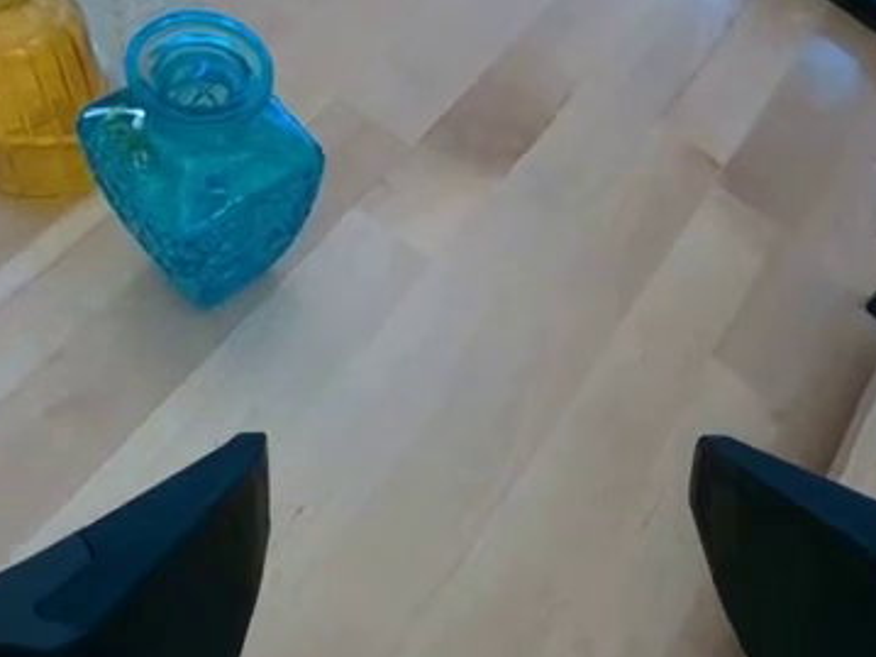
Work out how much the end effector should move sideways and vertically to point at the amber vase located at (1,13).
left: 0.16 m, up: 0.07 m
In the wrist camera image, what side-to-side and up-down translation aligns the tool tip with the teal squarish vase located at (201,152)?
left: 0.08 m, up: 0.02 m
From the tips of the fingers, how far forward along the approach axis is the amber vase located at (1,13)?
~0.21 m
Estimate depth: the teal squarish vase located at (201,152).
~0.27 m
